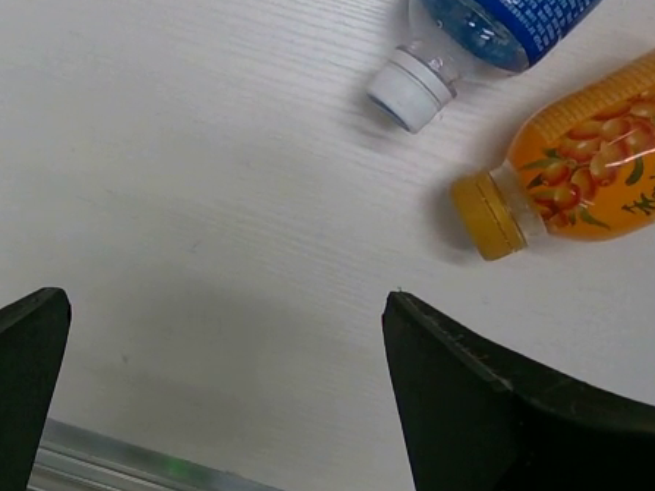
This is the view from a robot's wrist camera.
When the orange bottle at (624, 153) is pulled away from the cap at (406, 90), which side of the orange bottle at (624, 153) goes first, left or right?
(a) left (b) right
b
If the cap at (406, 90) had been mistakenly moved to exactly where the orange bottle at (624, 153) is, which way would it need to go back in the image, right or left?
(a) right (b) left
b
